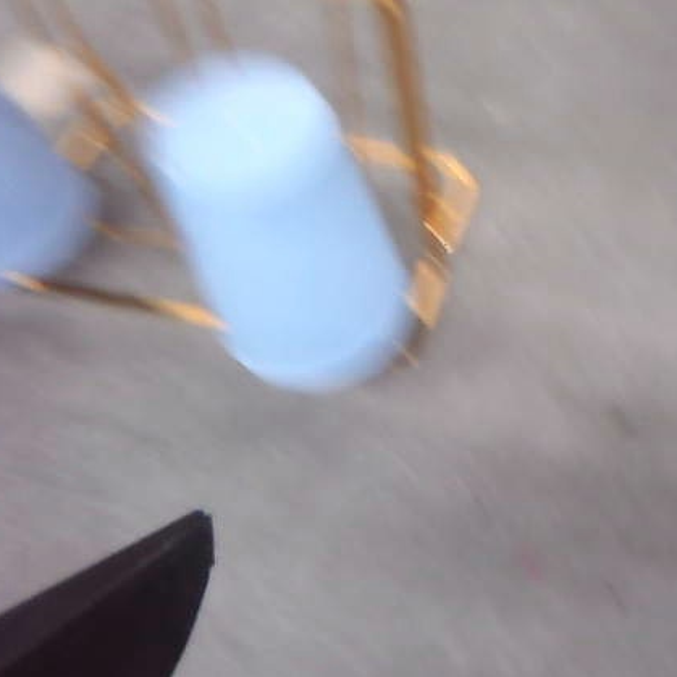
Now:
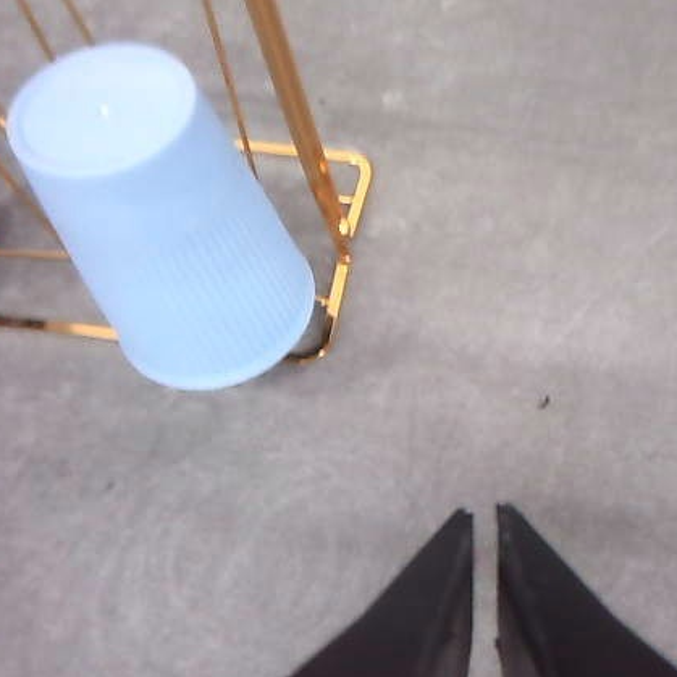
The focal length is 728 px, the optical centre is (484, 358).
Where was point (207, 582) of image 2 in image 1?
[285, 567]
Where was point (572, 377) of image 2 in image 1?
[656, 402]
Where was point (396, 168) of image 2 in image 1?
[496, 181]
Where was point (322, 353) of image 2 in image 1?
[411, 357]
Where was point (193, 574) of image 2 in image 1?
[272, 558]
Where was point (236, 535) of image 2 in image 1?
[315, 525]
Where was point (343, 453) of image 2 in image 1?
[422, 456]
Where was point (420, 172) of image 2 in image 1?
[520, 186]
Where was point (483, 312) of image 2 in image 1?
[571, 329]
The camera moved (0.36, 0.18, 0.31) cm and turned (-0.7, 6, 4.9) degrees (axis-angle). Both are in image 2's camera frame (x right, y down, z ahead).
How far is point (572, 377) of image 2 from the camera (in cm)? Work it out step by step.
In image 1: (656, 402)
Lens distortion: small
Without the rotation = (656, 402) rotated by (0.7, -6, -4.9) degrees = (580, 381)
Shift in x = 580 - 572 = 8 px, too small to triangulate
Estimated depth: about 34.1 cm
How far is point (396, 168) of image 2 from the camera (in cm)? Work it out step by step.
In image 1: (496, 181)
Lens distortion: small
Without the rotation = (496, 181) rotated by (0.7, -6, -4.9) degrees = (404, 174)
Shift in x = 404 - 396 = 8 px, too small to triangulate
Estimated depth: about 40.2 cm
